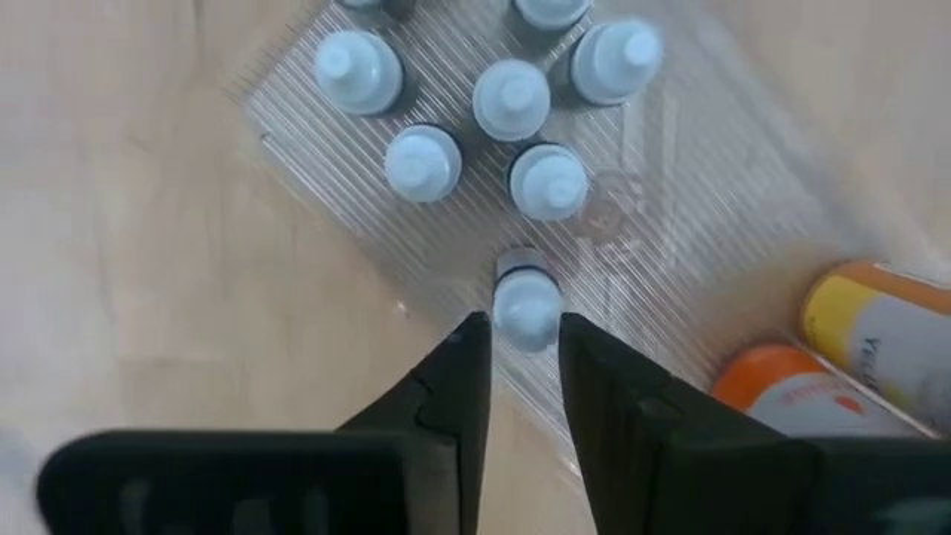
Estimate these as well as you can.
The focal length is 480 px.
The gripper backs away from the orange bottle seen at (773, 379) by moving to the left.
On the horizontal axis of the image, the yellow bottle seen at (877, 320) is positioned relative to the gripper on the right.
